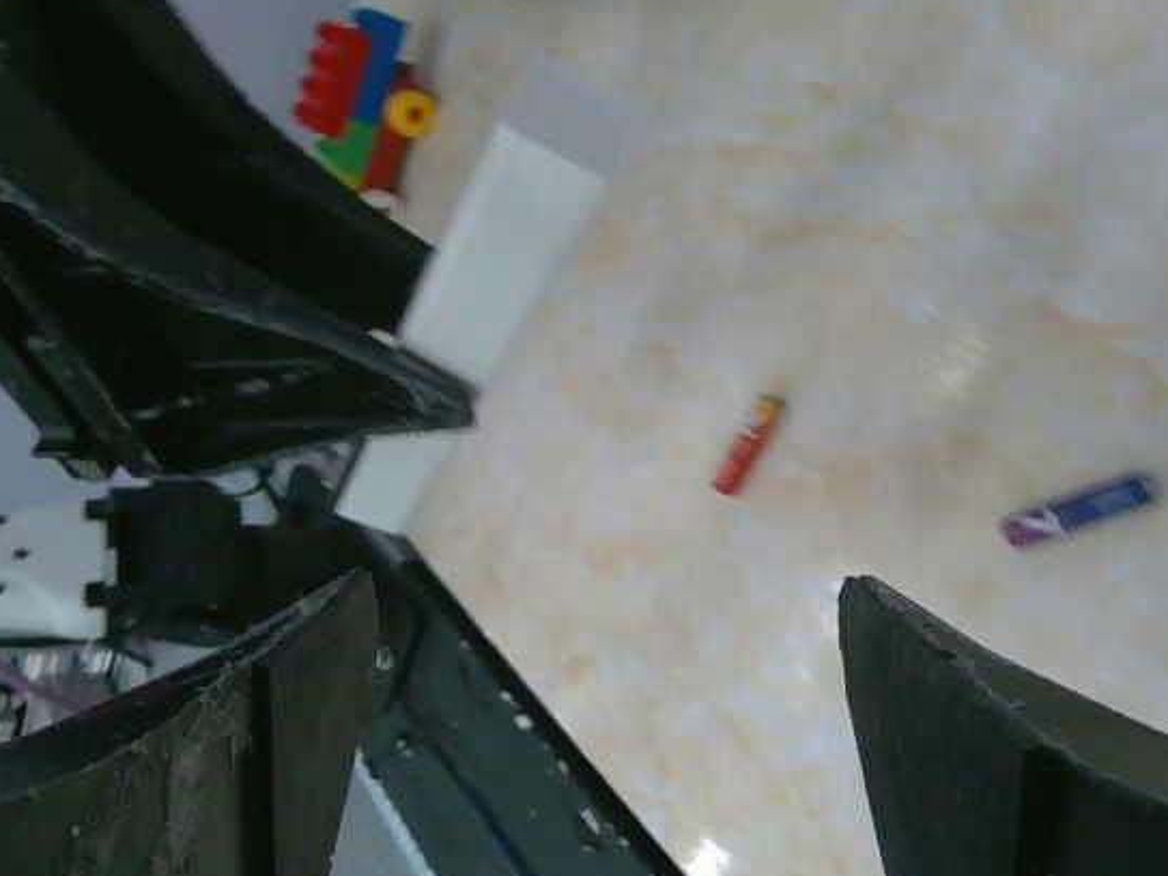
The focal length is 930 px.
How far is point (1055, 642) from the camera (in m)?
0.287
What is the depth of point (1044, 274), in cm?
30.0
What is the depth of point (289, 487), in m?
0.645
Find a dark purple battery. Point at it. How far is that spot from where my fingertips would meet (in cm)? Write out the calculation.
Where the fingertips would meet: pixel (605, 595), depth ≈ 14.9 cm
Dark purple battery: pixel (1121, 493), depth ≈ 27.0 cm
Ahead = object depth - fingertip depth = 27.0 - 14.9 = 12.1 cm
Right of the fingertips ≈ 14.7 cm
Down from the fingertips ≈ -1.3 cm
Total distance = sqrt(ahead^2 + right^2 + down^2) = sqrt(12.1^2 + 14.7^2 + (-1.3)^2) = 19.1 cm
